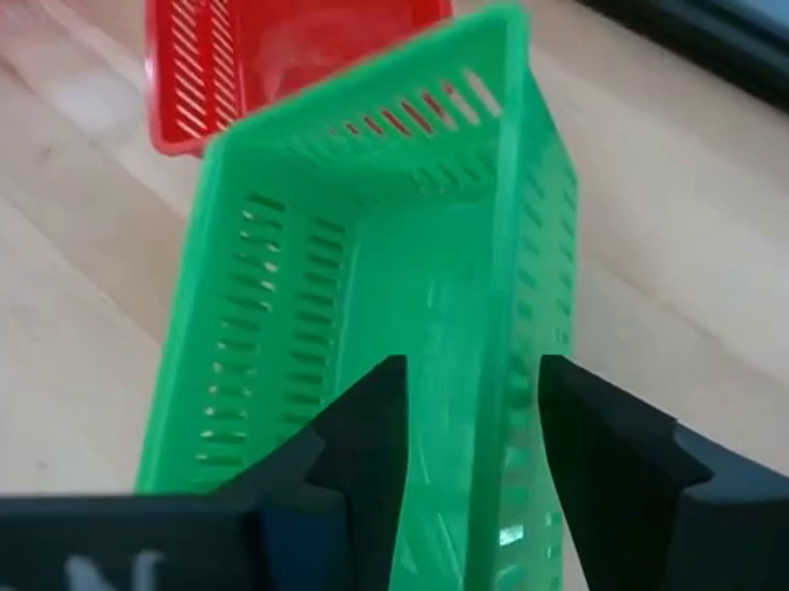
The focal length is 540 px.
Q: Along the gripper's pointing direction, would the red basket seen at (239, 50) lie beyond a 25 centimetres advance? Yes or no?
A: no
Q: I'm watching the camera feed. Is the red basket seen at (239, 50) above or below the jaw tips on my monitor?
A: above
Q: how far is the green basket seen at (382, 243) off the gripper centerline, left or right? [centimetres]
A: 2.9 centimetres to the left
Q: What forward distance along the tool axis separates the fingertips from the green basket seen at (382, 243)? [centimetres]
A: 9.7 centimetres
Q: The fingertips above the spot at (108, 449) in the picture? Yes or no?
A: yes
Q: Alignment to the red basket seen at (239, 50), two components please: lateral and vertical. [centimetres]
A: 10.3 centimetres to the left; 7.7 centimetres up
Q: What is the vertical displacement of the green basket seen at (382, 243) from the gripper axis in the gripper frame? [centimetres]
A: 0.4 centimetres up
